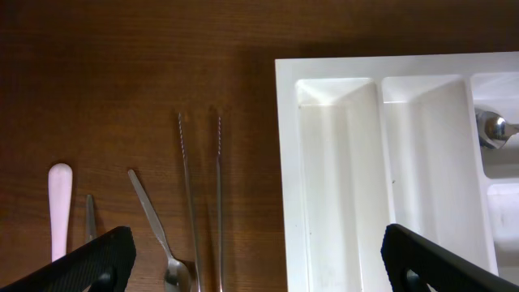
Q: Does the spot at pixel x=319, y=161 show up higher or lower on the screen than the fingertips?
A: higher
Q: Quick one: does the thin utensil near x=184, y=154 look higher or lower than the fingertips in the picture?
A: higher
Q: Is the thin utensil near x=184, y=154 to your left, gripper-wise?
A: yes
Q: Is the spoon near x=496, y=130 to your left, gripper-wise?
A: no
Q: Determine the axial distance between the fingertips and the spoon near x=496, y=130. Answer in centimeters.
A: 17cm
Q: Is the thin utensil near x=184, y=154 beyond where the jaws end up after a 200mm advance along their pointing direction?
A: no
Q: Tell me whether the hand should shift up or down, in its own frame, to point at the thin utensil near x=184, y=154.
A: down
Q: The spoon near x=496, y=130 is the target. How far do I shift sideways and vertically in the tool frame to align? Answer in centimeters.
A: 24cm to the right; 3cm down
